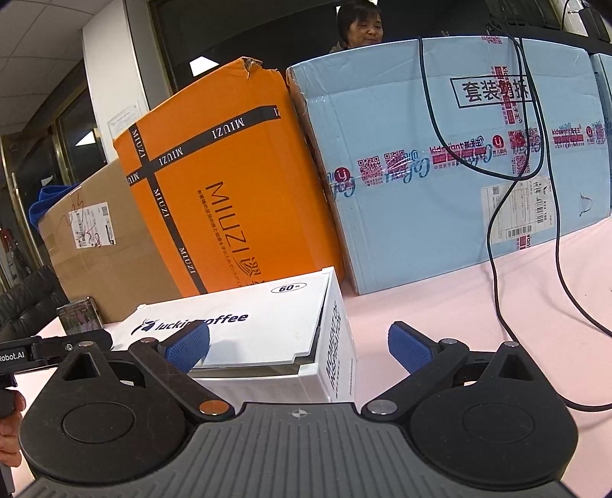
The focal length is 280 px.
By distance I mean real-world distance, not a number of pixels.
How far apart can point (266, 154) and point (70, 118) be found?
3.273m

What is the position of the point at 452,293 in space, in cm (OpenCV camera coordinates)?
(17.5, 4.2, 28.5)

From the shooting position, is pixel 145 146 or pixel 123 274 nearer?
pixel 145 146

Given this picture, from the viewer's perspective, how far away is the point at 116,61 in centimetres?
136.5

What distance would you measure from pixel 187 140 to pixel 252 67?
0.330 ft

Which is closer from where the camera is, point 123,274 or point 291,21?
point 123,274

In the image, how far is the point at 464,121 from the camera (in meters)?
0.258

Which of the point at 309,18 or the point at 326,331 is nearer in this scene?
the point at 326,331

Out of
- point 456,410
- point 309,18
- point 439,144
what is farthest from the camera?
point 309,18

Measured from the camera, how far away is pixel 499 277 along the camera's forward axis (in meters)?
0.272

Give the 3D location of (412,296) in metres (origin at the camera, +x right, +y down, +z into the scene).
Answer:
(0.135, 0.046, 0.311)

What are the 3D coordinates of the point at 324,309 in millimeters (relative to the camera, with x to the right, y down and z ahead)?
(17, 32, 172)

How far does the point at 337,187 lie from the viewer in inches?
11.87

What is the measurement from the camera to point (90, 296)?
1.638 feet

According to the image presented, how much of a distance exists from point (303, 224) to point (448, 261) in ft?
0.621

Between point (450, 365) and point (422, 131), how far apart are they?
277 millimetres

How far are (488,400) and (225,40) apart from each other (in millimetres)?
3168

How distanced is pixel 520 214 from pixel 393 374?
0.269 metres

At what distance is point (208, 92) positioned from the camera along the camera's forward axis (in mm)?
235

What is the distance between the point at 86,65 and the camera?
1.374m

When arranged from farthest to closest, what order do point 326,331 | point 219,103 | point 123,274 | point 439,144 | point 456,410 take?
point 123,274
point 439,144
point 219,103
point 326,331
point 456,410

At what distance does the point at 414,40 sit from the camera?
0.229 m

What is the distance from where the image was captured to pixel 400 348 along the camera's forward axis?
117 mm
